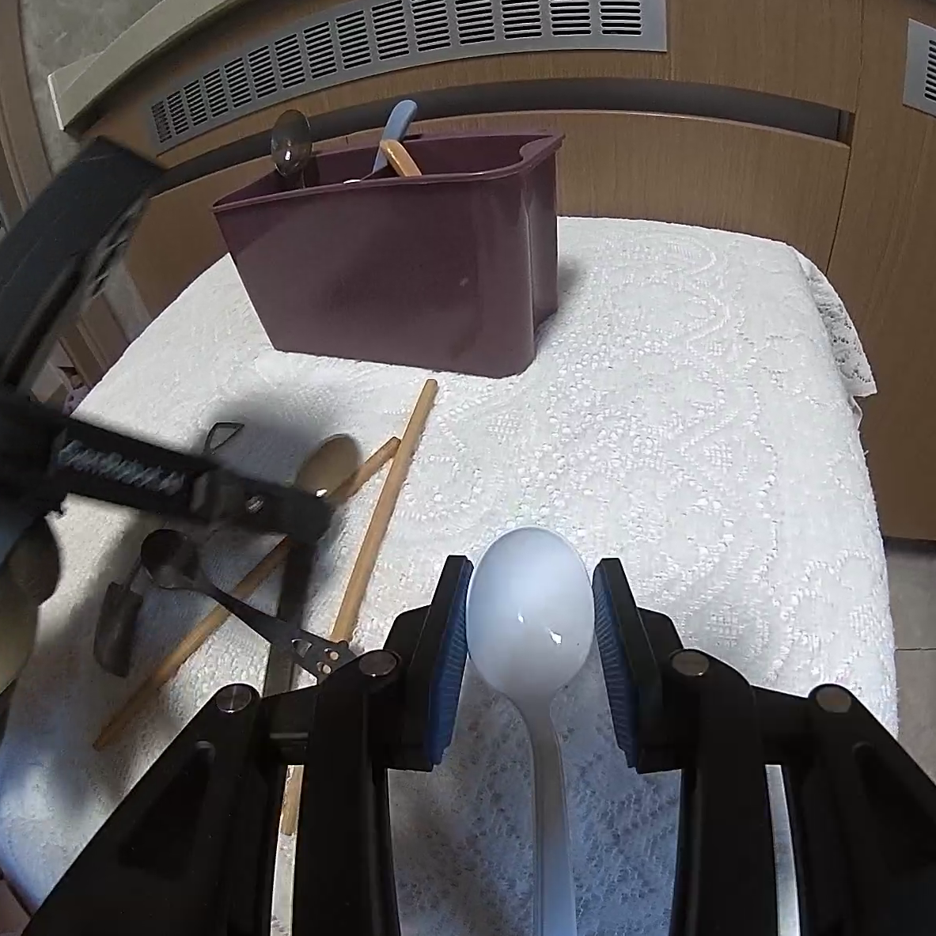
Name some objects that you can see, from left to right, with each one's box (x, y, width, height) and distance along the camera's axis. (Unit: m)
- wooden chopstick: [93, 438, 307, 313]; 0.138 m
- metal spoon: [140, 529, 215, 148]; 0.161 m
- purple plastic bin: [213, 133, 350, 244]; 0.194 m
- metal spoon: [271, 109, 42, 77]; 0.227 m
- wooden chopstick: [280, 379, 158, 457]; 0.153 m
- wooden chopstick: [379, 139, 44, 38]; 0.214 m

